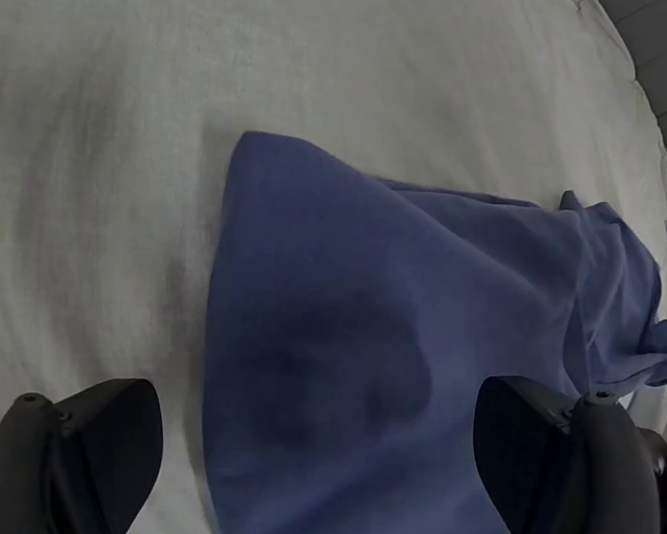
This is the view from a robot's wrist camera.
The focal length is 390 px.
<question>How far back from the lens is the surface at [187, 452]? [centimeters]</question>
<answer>10.4</answer>
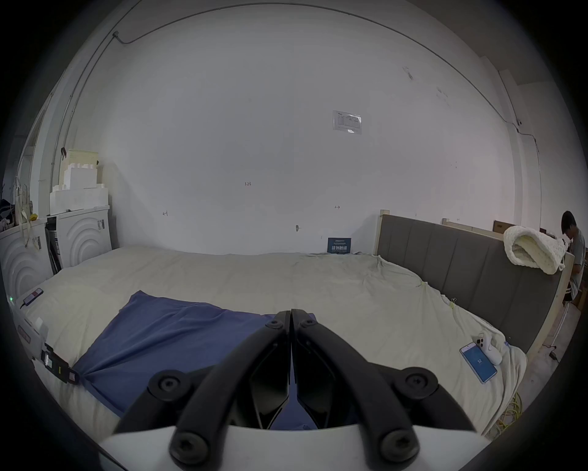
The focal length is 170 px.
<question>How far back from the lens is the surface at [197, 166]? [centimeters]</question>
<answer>102.1</answer>
